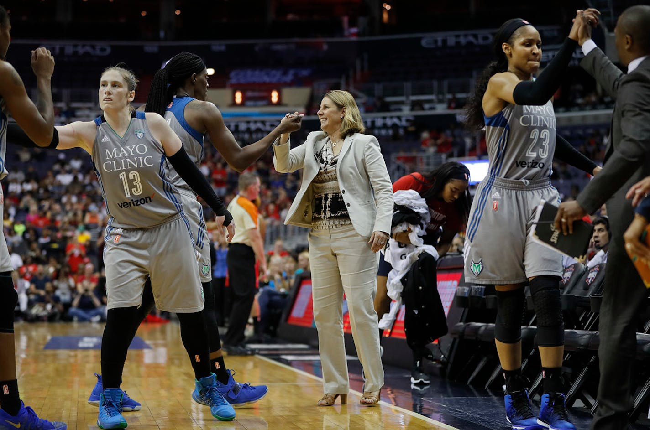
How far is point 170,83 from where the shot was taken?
4.40 m

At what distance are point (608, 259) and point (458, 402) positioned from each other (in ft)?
7.57

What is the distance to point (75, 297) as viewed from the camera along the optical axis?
1588 centimetres

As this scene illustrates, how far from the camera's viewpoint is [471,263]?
3.89m

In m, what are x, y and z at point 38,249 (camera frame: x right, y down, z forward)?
(-7.27, 0.87, 18.11)

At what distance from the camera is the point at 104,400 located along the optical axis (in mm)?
3762

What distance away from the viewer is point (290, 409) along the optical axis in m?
4.48

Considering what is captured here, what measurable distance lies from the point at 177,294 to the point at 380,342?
12.0 ft

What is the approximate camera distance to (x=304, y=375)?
625 centimetres

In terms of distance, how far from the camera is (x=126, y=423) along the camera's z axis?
3.73 m

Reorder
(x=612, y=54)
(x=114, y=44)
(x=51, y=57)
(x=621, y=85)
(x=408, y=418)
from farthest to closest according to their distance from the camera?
(x=114, y=44) > (x=612, y=54) > (x=408, y=418) > (x=51, y=57) > (x=621, y=85)

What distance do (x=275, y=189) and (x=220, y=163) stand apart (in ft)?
8.27

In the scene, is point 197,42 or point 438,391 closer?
point 438,391

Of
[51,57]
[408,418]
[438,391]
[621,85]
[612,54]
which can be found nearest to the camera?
[621,85]

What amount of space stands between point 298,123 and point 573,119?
21752mm

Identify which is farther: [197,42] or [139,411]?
[197,42]

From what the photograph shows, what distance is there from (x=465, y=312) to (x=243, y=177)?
3.07 meters

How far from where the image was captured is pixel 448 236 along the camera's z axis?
5973 mm

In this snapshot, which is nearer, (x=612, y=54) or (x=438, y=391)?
(x=438, y=391)

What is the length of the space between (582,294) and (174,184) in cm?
278

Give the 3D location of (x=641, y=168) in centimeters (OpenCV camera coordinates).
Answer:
(122, -18, 274)

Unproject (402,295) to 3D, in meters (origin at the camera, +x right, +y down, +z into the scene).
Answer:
(0.63, 0.66, 5.85)

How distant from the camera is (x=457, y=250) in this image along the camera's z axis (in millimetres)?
7996
